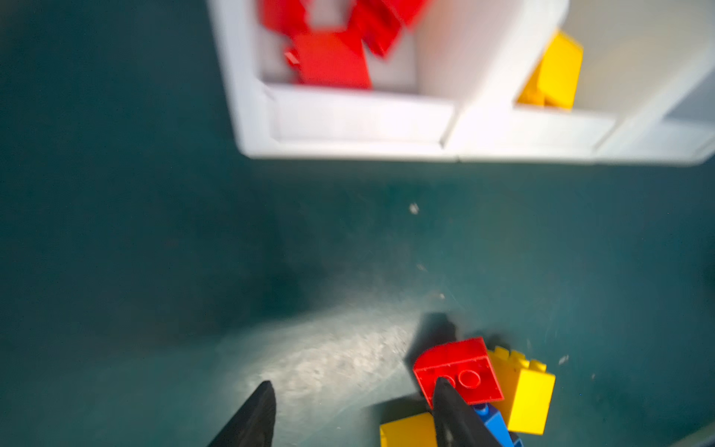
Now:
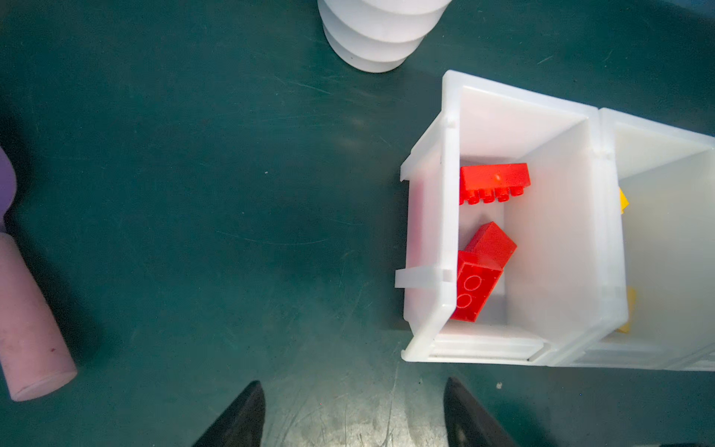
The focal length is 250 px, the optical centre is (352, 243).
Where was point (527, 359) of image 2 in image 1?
[439, 141]
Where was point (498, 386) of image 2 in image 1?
[413, 209]
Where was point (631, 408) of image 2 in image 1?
[571, 220]
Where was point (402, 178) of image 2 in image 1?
out of view
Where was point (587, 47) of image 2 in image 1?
out of view
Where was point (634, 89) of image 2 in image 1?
out of view
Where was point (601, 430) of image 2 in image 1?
[538, 247]
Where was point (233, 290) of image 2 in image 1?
out of view
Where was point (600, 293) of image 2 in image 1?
out of view
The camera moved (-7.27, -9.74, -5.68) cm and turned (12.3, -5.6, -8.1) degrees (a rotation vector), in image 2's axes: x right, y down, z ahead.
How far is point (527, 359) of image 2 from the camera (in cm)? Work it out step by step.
Same point in image 1: (439, 141)
Lens distortion: small, but non-square pixels can throw off triangulation
Depth ≈ 19.7 cm
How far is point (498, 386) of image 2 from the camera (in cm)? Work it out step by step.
Same point in image 1: (413, 209)
Lens distortion: small, but non-square pixels can throw off triangulation
Depth ≈ 22.3 cm
